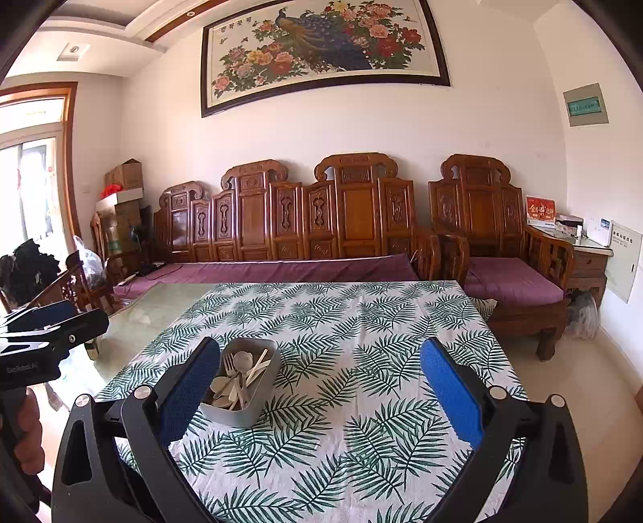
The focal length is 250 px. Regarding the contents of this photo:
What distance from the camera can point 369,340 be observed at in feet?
1.91

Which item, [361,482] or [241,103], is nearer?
[361,482]

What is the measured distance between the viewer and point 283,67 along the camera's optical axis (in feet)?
4.17

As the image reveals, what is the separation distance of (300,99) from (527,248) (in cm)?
178.1

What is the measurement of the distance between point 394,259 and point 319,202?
585 mm

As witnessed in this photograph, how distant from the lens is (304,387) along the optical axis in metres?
0.46

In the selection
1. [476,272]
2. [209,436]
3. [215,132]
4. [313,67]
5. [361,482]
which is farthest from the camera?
[215,132]

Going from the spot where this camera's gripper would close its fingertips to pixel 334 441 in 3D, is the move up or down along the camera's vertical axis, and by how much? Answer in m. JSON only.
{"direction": "down", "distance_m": 0.238}

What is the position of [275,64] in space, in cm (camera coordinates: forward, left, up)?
(126.8, 31.0, 145.4)

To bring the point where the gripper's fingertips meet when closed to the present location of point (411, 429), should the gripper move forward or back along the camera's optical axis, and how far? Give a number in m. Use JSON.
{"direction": "forward", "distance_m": 0.202}

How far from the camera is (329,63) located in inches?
47.88

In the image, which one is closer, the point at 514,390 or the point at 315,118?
the point at 514,390

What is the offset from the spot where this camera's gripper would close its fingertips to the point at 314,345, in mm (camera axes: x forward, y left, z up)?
(458, 15, -143)

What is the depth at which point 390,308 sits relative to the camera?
708 millimetres

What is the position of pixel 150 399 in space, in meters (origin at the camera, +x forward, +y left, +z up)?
(0.063, 0.059, -0.044)

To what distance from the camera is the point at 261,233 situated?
163.0 cm

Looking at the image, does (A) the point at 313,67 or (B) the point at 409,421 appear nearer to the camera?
(B) the point at 409,421

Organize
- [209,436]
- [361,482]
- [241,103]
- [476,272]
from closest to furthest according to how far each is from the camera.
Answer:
1. [361,482]
2. [209,436]
3. [476,272]
4. [241,103]

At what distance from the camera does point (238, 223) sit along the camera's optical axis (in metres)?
1.66

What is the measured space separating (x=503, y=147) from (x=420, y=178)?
0.69 metres

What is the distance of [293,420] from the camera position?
38.0 centimetres

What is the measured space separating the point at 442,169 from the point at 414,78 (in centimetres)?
65.2

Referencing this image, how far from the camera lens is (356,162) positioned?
4.644 feet

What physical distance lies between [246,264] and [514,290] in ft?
4.99

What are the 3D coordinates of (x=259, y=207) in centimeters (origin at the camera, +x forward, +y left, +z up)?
(161.0, 41.1, 43.3)

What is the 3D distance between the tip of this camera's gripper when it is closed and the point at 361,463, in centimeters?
30.3

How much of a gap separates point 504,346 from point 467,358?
25.68 inches
